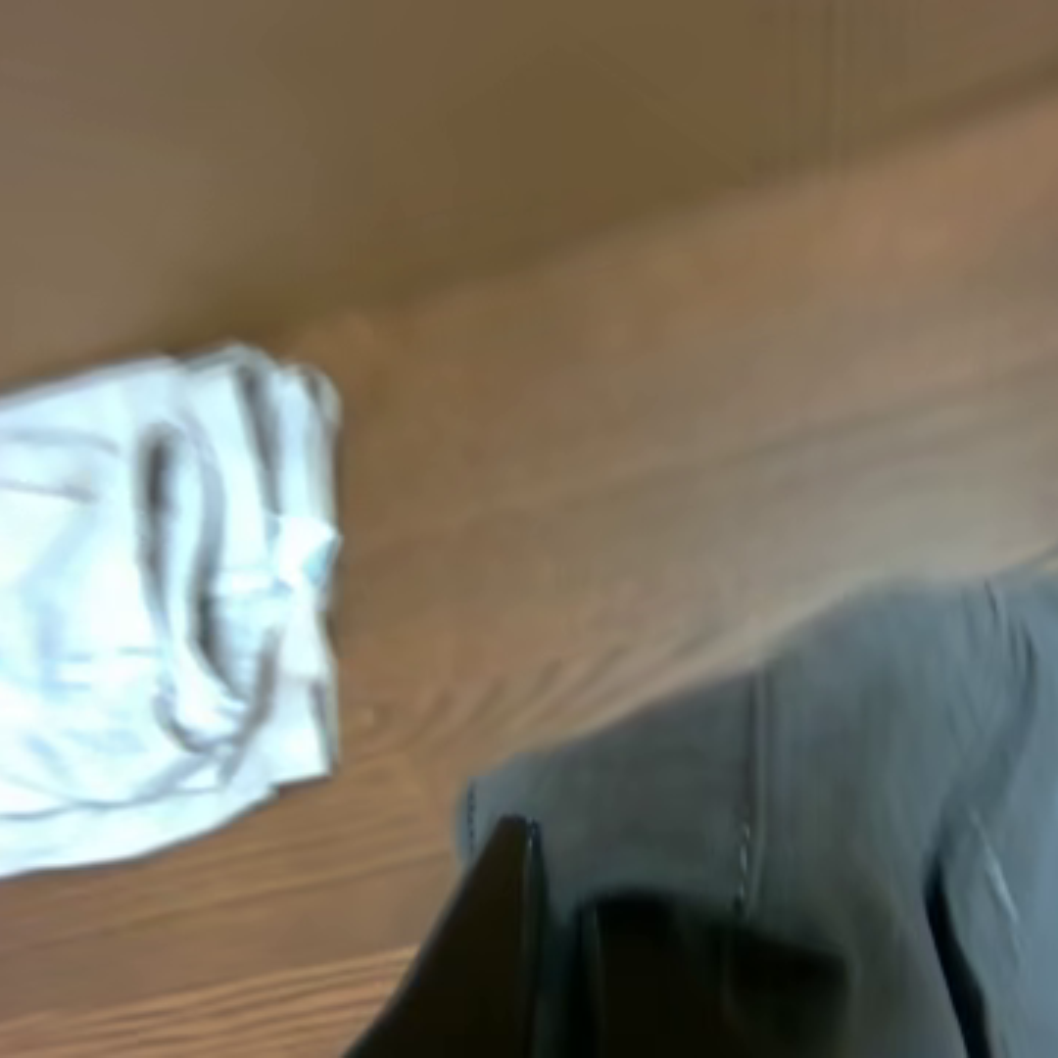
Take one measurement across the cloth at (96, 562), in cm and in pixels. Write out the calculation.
Actual size ≈ 28.7 cm
Opposite edges: (96, 371), (96, 862)
Size in pixels = 862 − 371 = 491 px
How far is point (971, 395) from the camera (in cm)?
49.2
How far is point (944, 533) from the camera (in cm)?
47.2
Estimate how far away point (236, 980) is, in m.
0.48
